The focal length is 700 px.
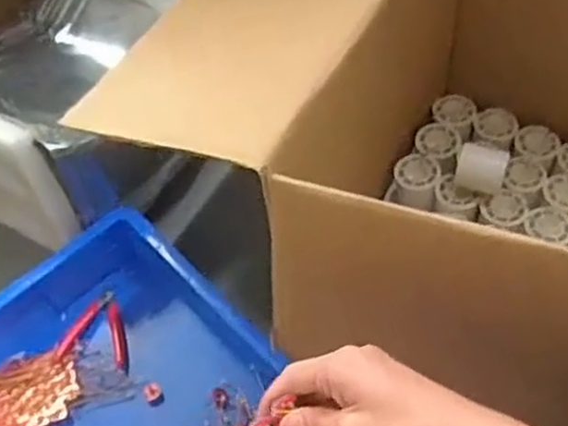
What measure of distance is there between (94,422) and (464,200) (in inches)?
20.22

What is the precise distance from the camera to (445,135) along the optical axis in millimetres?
866

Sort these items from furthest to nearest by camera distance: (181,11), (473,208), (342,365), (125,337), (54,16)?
(54,16)
(125,337)
(473,208)
(181,11)
(342,365)

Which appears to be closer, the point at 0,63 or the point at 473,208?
the point at 473,208

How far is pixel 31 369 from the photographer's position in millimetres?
899

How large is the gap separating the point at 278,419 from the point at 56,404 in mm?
537

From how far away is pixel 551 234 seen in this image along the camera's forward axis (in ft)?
2.531

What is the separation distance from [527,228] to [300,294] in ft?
1.159

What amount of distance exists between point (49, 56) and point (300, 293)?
593 millimetres

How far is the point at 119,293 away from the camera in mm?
954

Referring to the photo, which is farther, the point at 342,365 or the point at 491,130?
the point at 491,130

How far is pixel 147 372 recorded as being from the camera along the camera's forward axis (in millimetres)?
903

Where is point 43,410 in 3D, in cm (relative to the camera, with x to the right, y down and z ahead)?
(-28.3, 23.5, 86.7)

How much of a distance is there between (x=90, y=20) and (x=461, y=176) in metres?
0.563

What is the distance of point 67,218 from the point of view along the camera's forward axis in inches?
36.94

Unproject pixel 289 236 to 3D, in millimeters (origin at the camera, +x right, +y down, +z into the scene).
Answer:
(5, 17, 519)

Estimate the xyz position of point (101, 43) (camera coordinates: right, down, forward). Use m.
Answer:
(-0.245, -0.229, 0.979)

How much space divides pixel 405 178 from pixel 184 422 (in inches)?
15.66

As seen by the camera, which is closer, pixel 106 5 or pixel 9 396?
pixel 9 396

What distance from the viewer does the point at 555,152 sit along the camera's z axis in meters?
0.844

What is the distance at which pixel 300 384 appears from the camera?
1.351 ft

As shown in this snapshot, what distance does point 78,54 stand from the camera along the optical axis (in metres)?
0.977

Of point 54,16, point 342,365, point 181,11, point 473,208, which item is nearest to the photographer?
point 342,365
